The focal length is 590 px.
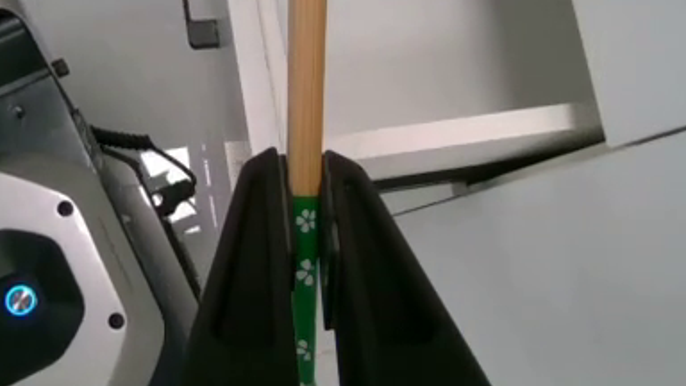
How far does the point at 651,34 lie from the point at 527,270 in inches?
8.01

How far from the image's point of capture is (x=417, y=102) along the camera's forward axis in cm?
50.8

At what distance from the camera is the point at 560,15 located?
0.529m

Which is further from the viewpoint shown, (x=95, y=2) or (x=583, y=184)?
(x=95, y=2)

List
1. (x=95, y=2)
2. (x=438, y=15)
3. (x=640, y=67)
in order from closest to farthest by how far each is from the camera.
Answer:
1. (x=640, y=67)
2. (x=438, y=15)
3. (x=95, y=2)

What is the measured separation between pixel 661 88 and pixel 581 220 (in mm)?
109

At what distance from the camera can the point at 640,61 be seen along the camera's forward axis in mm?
343

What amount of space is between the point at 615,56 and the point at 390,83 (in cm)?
18.9

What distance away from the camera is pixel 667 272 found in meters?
0.349

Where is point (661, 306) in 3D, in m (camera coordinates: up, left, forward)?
(-0.064, -0.178, 0.356)

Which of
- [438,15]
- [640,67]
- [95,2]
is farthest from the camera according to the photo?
[95,2]

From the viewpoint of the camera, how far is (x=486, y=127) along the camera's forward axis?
392mm

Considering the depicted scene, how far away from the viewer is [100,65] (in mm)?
808

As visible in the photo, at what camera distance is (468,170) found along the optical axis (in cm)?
49.3

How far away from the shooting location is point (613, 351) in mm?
405

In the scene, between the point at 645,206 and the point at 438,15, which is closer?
the point at 645,206

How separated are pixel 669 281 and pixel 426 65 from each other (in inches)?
9.96

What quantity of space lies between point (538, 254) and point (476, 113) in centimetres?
13.1

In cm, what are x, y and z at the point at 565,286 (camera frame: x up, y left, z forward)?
(-6.7, -15.4, 43.8)

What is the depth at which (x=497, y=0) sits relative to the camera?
20.65 inches

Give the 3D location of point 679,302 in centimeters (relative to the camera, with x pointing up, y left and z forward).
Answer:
(-6.0, -18.0, 34.3)

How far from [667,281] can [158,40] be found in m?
0.716
